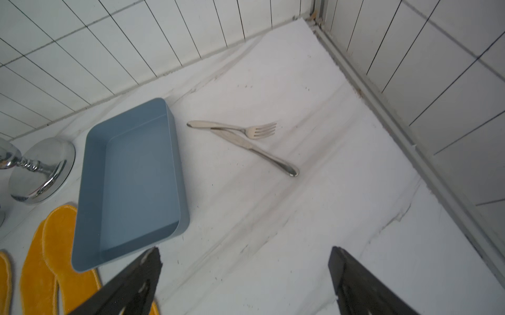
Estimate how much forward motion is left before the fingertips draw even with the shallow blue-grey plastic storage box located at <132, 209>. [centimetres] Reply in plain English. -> The along-axis distance from the fingertips to the shallow blue-grey plastic storage box located at <132, 209> works out to 18.8 centimetres.
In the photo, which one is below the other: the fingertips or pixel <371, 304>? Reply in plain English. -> Pixel <371, 304> appears below the fingertips in the photo.
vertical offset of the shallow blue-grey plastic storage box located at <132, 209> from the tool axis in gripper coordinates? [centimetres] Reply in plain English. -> In the end effector's frame, the vertical correction needed to align with the shallow blue-grey plastic storage box located at <132, 209> is 13.8 centimetres down.
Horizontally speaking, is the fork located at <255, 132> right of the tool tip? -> yes
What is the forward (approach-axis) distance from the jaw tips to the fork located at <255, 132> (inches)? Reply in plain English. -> The along-axis distance from the fingertips to the fork located at <255, 132> works out to 10.2 inches.
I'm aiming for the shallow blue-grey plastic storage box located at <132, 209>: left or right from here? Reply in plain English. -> To reach the shallow blue-grey plastic storage box located at <132, 209>, the hand has to go left.
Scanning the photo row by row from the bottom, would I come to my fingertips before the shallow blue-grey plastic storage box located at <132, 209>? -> Yes.
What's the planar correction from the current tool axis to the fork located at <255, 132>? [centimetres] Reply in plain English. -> The in-plane displacement from the gripper axis to the fork located at <255, 132> amounts to 1.5 centimetres right and 2.3 centimetres down.
